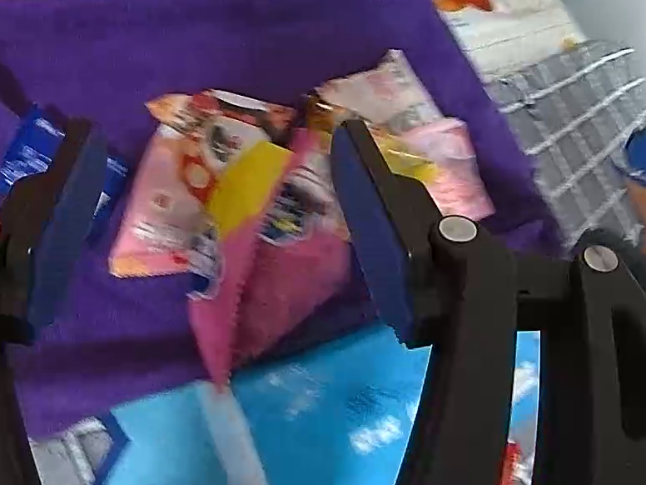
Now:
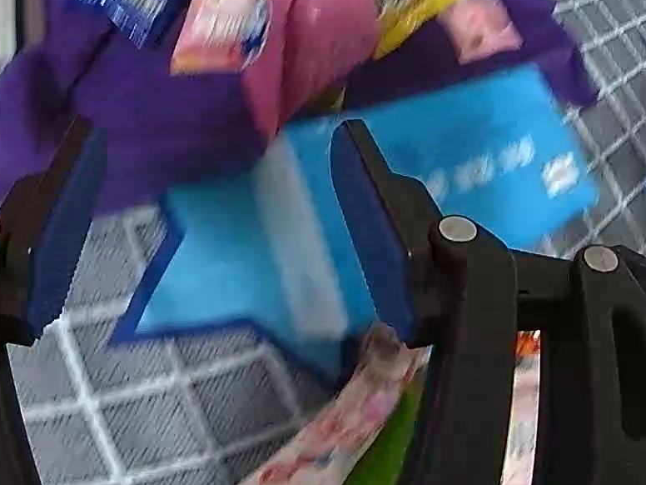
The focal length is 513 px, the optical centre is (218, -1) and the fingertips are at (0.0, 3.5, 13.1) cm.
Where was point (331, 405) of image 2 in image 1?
out of view
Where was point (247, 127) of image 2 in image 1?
[197, 364]
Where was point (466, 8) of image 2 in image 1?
[440, 182]
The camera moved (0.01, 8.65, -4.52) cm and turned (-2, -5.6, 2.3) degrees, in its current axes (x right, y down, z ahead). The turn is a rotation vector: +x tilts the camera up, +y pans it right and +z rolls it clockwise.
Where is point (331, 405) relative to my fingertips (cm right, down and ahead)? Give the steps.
In image 1: out of view, so can't triangulate
Depth by eye ≈ 15.1 cm
Right of the camera ≈ 4.5 cm
Down from the camera ≈ 15.9 cm
From the fingertips = (right, down, depth) - fingertips = (4.5, 15.9, 15.1) - (0.0, 3.5, 13.1) = (4.5, 12.4, 2.0) cm
Between the fingers? no
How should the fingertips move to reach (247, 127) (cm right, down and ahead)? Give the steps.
In image 1: (197, 364)
Lens distortion: too large to triangulate
Depth by eye ≈ 21.8 cm
Right of the camera ≈ 1.3 cm
Down from the camera ≈ 5.6 cm
From the fingertips = (right, down, depth) - fingertips = (1.3, 5.6, 21.8) - (0.0, 3.5, 13.1) = (1.3, 2.1, 8.7) cm
Between the fingers? no
